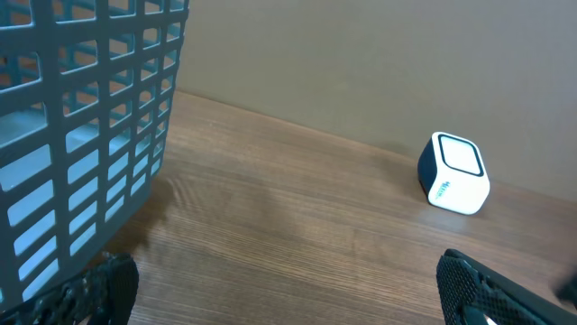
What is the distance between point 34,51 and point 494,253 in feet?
1.717

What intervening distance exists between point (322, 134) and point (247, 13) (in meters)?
0.268

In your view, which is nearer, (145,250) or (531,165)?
(145,250)

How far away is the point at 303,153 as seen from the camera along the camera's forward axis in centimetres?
52.2

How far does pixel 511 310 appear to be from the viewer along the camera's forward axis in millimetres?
65

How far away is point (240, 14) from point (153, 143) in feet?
1.186

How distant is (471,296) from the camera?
0.253 feet

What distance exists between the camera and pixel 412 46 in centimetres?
52.4

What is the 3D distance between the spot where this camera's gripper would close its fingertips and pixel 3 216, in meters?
0.131

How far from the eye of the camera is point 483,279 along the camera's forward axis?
0.250ft

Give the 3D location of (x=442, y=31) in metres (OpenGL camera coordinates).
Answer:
(0.265, 0.230, -0.506)

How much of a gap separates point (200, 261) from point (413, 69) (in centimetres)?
49.1

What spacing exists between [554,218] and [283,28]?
62.3 cm

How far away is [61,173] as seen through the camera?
161 mm

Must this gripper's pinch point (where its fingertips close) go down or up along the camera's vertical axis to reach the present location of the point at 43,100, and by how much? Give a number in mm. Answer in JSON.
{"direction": "up", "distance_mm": 62}

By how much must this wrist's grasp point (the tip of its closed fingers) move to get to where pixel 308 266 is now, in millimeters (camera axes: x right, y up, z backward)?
(21, -76, -216)

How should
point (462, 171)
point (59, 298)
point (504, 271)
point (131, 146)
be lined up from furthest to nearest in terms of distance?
point (462, 171) > point (504, 271) > point (131, 146) > point (59, 298)

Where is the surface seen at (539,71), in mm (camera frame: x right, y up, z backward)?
(446, 164, -518)

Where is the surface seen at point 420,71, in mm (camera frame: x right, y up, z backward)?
(244, 171, -544)

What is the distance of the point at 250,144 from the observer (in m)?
0.500

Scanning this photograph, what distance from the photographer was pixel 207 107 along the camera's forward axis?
1.905ft

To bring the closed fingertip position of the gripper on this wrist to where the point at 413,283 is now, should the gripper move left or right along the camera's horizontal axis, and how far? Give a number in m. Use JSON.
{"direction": "right", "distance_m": 0.140}

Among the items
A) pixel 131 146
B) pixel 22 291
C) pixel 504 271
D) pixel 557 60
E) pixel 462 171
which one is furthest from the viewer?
pixel 557 60

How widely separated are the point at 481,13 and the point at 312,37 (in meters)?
0.287

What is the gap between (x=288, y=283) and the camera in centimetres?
28.9

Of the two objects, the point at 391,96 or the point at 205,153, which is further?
the point at 391,96

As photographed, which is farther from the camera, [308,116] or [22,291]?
[308,116]
